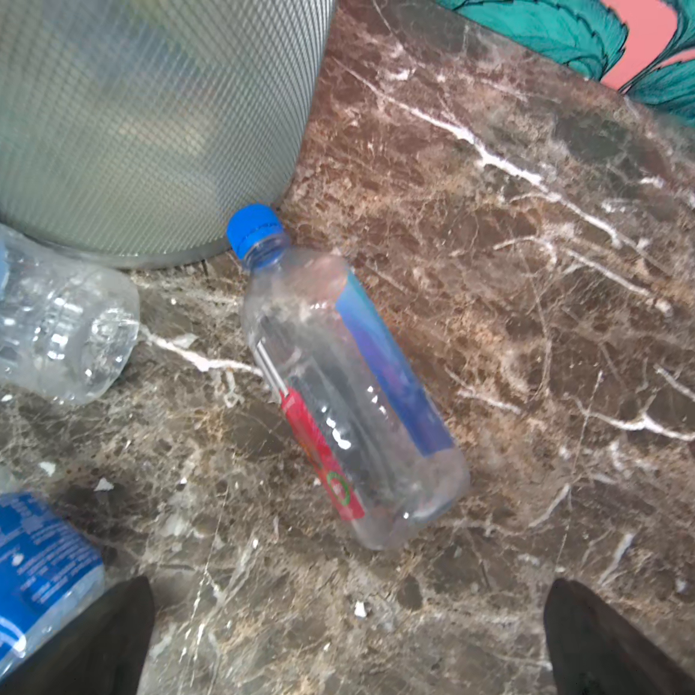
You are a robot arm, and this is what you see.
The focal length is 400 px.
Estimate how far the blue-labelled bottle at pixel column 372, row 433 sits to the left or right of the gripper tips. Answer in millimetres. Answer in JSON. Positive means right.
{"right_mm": 14}
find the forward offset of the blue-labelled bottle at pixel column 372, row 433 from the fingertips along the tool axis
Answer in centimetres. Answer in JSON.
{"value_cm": 9}
